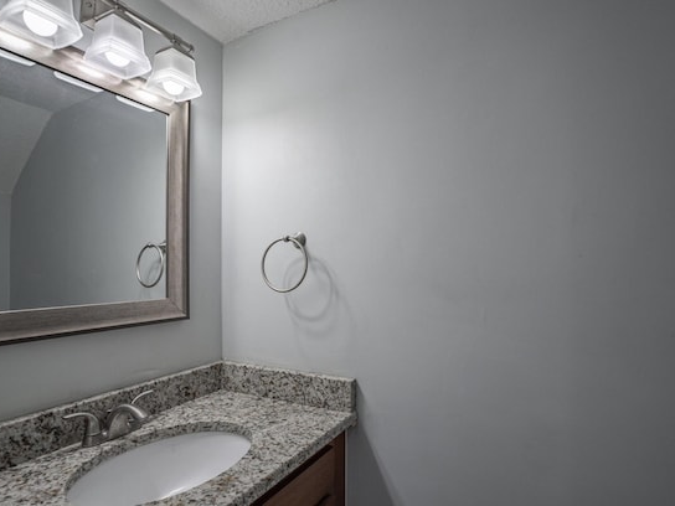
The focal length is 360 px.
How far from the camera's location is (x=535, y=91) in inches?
40.3

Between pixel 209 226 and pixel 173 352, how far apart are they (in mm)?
517

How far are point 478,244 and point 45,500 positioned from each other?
4.06 feet

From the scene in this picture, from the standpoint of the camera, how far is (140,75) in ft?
4.11

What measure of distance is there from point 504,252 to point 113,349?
1276 millimetres

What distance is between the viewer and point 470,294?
43.5 inches

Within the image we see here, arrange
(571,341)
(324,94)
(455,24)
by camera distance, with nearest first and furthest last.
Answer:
(571,341) < (455,24) < (324,94)

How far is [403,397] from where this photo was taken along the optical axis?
3.93ft

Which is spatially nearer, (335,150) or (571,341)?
(571,341)

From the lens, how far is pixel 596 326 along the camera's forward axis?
0.94 m

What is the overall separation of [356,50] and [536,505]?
1.56m

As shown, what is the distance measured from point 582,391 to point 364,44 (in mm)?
1305

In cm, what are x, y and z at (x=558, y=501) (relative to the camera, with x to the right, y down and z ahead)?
(61, 69, 97)

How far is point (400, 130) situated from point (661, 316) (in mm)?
906

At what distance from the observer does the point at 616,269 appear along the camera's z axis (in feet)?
3.02

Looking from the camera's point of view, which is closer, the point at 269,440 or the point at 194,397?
the point at 269,440

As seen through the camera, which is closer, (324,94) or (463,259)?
(463,259)

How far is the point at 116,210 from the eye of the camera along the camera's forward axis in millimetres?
1258

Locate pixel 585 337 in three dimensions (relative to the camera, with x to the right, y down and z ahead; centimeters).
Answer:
(67, 23, 95)

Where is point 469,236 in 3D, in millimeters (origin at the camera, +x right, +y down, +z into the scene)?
(413, -52, 1111)

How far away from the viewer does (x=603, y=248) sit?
93 centimetres

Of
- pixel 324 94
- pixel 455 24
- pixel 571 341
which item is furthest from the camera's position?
pixel 324 94

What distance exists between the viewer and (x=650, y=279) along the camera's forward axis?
88cm
